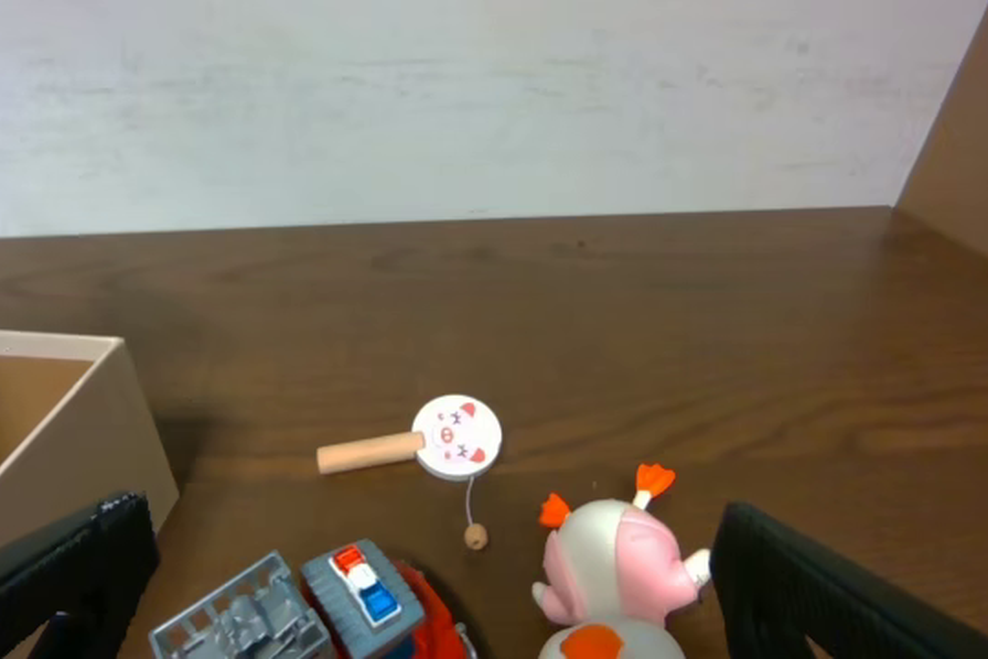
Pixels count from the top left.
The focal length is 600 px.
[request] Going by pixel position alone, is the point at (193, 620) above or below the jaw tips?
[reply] below
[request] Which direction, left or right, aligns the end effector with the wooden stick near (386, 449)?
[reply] left
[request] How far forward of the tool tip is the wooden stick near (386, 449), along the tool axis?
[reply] about 7.7 inches
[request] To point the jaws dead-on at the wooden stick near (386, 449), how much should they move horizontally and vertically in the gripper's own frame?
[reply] 0.9 inches left and 4.9 inches down
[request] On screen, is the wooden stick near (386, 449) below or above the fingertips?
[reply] above
